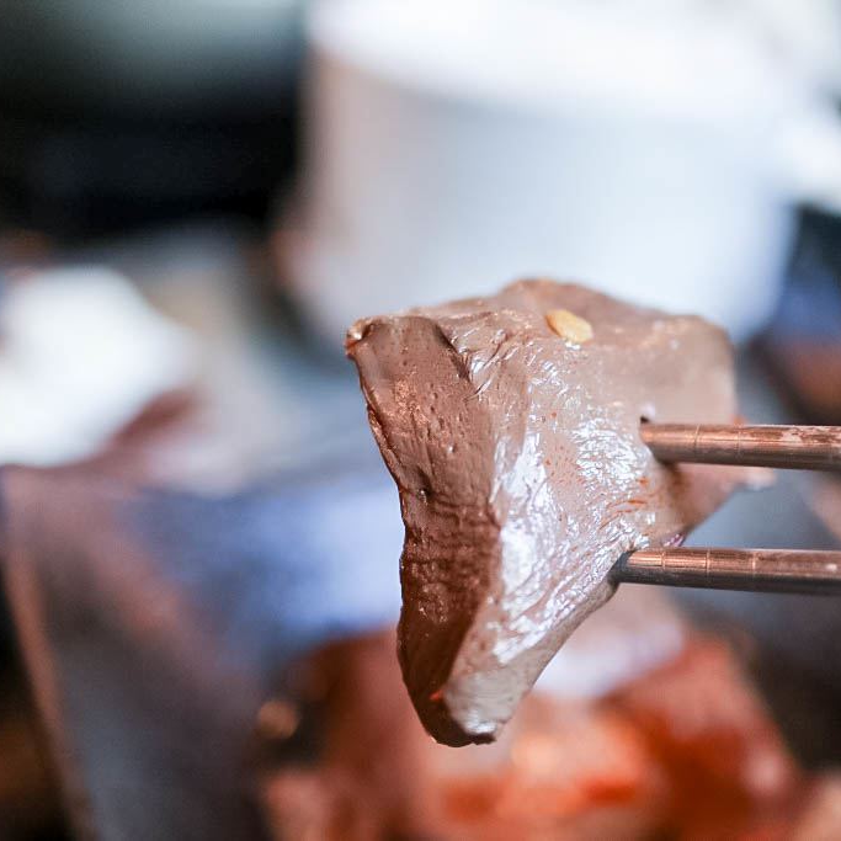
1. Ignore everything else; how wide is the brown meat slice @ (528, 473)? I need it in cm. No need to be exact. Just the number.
4
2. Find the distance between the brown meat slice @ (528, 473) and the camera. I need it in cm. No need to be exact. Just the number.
12
